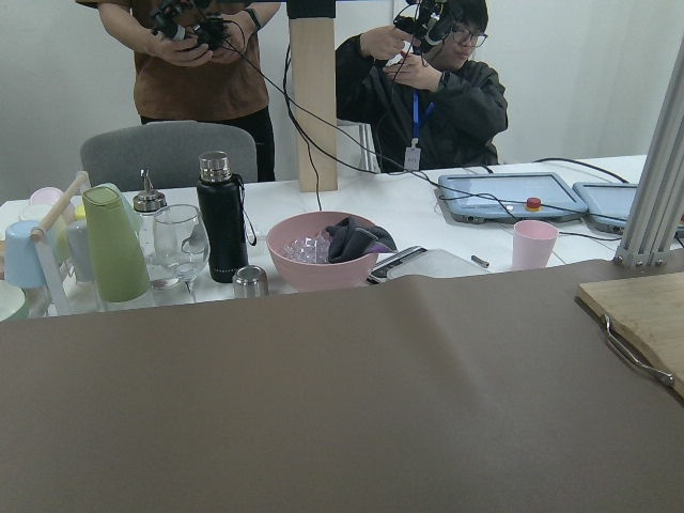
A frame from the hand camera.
Along the viewing direction, how far away is the spot at pixel (94, 441)? In feet, please.
1.5
how far away is the spot at pixel (199, 73) from the spot at pixel (377, 46)
In feet, please.
1.7
If you measured from the camera, how much farther would the spot at pixel (377, 46) be than the spot at pixel (6, 257)? In feet, please.
1.6
